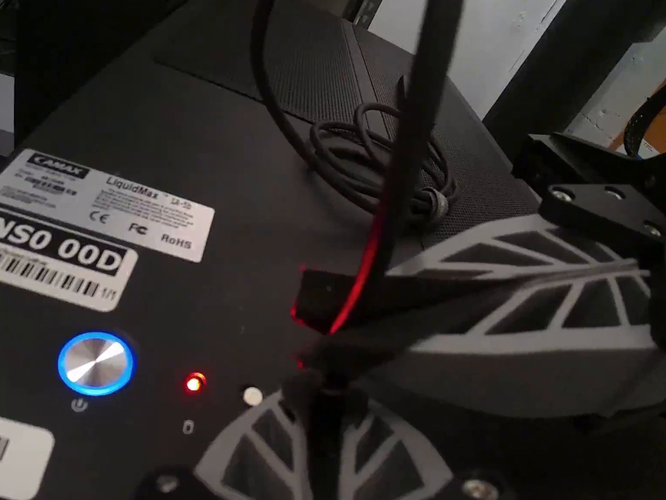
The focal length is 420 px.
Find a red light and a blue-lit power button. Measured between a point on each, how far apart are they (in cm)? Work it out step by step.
Red light: at (194, 382), depth ≈ 10.7 cm
Blue-lit power button: at (95, 362), depth ≈ 9.8 cm
Offset in the image plane ≈ 2.3 cm
Depth offset = 10.7 - 9.8 = 0.9 cm
Distance = √(offset in the image plane² + depth offset²) = √(2.3² + 0.9²) = 2.5 cm
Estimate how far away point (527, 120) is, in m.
1.483
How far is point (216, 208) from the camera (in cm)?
15.8
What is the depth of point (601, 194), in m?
0.100
